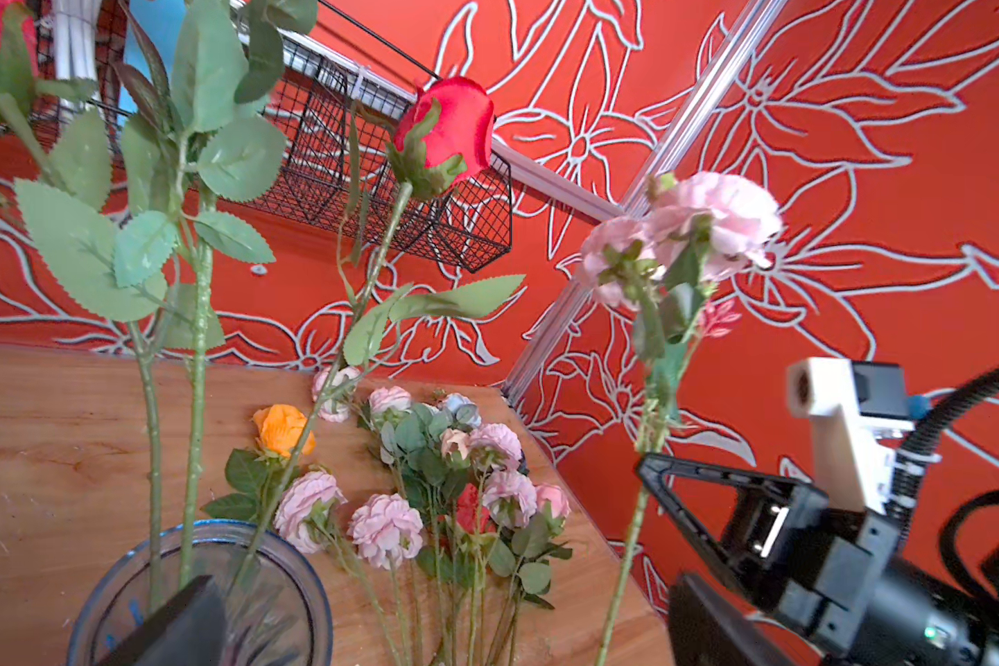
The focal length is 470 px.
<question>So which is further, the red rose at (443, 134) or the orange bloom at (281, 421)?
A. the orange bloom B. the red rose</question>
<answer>A</answer>
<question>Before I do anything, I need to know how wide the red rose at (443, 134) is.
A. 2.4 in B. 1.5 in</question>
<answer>A</answer>
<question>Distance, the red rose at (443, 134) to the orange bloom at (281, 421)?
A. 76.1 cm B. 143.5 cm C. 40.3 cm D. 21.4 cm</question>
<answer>C</answer>
